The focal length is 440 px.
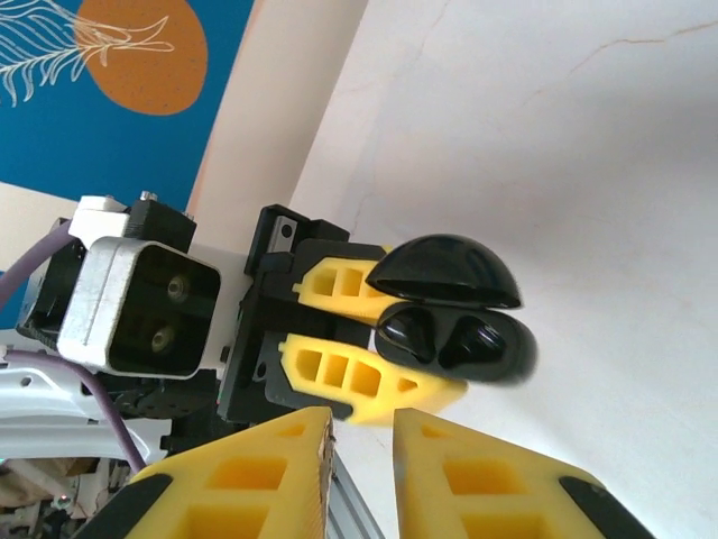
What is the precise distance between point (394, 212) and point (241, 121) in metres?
0.34

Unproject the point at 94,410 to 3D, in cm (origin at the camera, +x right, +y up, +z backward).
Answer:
(-17.7, -9.5, -29.4)

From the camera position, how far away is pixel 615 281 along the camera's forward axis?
257 millimetres

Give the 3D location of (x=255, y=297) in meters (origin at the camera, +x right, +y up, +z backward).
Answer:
(-0.041, -0.011, -0.180)

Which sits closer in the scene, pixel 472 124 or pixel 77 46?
pixel 472 124

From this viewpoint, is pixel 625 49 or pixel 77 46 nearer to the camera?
pixel 625 49

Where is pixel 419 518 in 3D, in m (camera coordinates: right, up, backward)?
(0.009, -0.035, -0.061)

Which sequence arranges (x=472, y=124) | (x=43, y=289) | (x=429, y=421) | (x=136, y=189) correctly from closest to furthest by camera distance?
1. (x=429, y=421)
2. (x=43, y=289)
3. (x=472, y=124)
4. (x=136, y=189)

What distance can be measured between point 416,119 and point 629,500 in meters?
0.36

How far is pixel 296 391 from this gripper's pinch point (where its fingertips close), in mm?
67

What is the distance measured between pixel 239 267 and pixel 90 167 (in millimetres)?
516

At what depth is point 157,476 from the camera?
63 millimetres

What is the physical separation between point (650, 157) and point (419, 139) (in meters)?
0.23

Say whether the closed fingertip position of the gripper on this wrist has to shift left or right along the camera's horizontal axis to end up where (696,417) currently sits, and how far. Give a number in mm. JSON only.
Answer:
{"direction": "right", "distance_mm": 164}

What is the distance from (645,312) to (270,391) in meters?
0.21

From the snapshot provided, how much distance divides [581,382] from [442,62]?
32.9 centimetres

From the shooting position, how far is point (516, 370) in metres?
0.12

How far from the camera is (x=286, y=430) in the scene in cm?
7.9

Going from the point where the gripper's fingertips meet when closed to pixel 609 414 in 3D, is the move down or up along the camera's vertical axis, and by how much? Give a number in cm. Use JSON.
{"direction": "down", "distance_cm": 4.8}

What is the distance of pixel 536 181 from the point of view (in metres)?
0.32

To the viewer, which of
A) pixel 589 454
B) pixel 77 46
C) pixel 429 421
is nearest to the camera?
pixel 429 421

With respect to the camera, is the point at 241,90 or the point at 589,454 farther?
the point at 241,90

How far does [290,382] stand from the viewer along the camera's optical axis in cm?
15.8

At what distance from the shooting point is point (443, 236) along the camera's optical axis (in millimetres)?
125

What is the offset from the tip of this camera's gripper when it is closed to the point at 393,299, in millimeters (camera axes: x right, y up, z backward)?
(11, 24, -55)

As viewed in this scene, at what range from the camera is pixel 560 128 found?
310mm

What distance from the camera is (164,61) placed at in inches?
22.90
